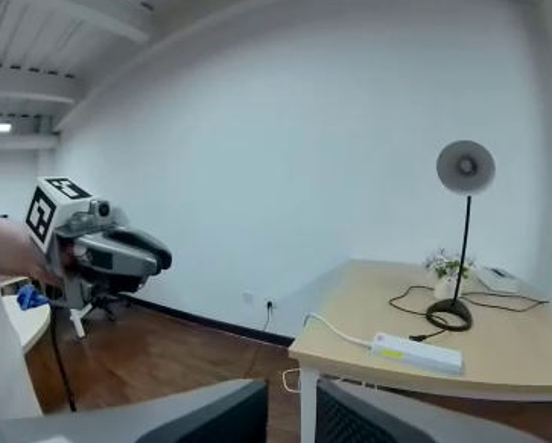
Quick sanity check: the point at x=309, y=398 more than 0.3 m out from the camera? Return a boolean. true
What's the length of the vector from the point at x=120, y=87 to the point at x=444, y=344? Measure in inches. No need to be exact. 130 in
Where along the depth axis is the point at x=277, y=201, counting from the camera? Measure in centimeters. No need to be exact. 152 cm
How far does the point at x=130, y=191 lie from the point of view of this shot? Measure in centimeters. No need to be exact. 224 cm
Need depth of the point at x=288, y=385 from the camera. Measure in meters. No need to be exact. 1.20 m
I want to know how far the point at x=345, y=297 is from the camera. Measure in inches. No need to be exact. 30 in
